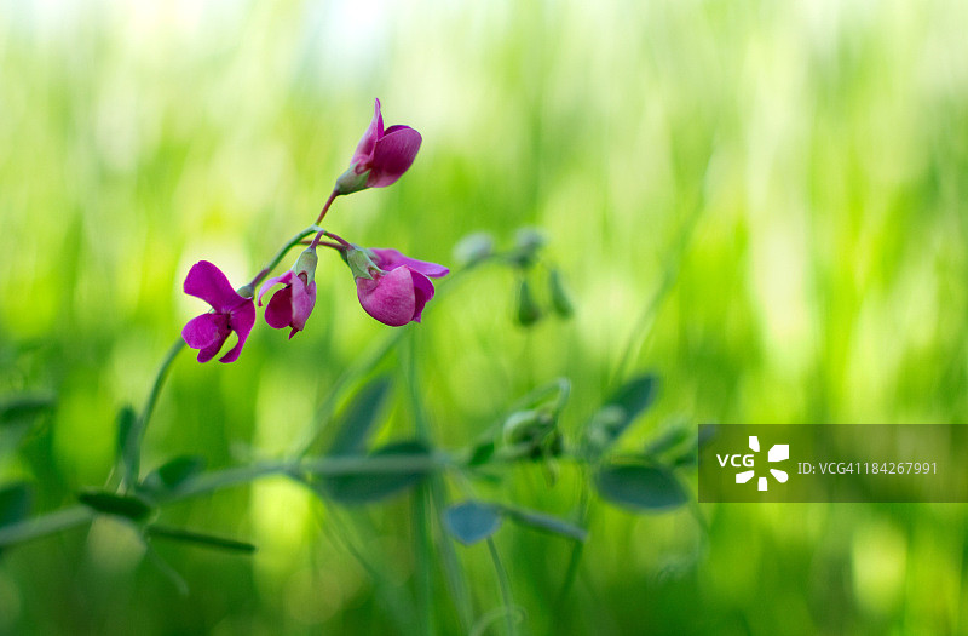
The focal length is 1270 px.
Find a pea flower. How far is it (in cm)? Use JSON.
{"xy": [392, 284], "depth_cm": 18.3}
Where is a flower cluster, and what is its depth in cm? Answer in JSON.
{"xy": [295, 298], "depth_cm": 18.2}
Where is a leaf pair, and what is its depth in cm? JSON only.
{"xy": [494, 517], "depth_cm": 24.1}
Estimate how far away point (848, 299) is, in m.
0.348
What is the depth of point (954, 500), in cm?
32.0
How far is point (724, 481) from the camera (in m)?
0.311
